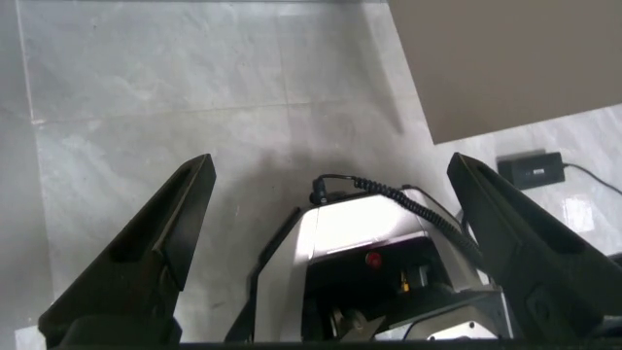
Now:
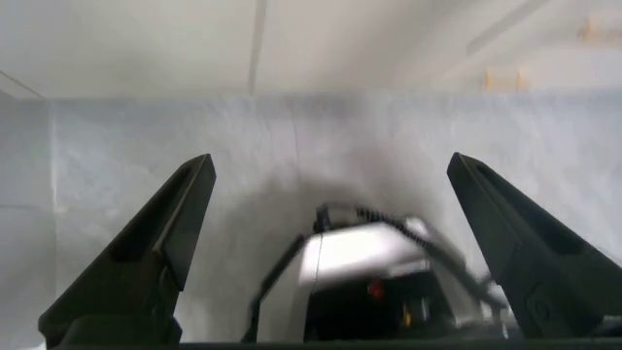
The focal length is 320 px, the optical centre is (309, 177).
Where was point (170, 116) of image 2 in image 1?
[146, 22]
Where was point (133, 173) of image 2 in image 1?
[112, 83]
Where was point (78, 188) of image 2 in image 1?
[56, 98]
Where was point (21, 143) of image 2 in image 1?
out of view
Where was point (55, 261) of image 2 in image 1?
[40, 170]
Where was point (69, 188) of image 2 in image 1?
[47, 97]
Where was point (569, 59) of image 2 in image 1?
out of view
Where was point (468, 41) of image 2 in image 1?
out of view
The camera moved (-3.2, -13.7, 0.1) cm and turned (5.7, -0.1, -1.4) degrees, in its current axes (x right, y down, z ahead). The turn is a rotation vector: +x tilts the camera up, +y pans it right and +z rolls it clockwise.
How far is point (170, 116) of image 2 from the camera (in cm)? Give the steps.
In image 1: (146, 22)
Lens distortion: small
With the camera's turn undone = (146, 22) rotated by (-5.7, 0.1, 1.4) degrees = (157, 56)
Shift in y = 56 − 116 = -60 px
Pixels from centre = 56 − 177 = -121 px
Depth = (focal length × move down − pixels from centre × move ahead) ÷ shift = (320 × (-13.7) − (-121) × 0.1) ÷ (-60) = (-4384 − (-12.1)) ÷ (-60) = -4371.9 ÷ (-60) = 72.9 cm
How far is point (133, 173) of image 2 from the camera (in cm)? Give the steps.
In image 1: (112, 83)
Lens distortion: small
With the camera's turn undone = (112, 83) rotated by (-5.7, 0.1, 1.4) degrees = (119, 112)
Shift in y = 112 − 173 = -61 px
Pixels from centre = 112 − 177 = -65 px
Depth = (focal length × move down − pixels from centre × move ahead) ÷ shift = (320 × (-13.7) − (-65) × 0.1) ÷ (-61) = (-4384 − (-6.5)) ÷ (-61) = -4377.5 ÷ (-61) = 71.8 cm
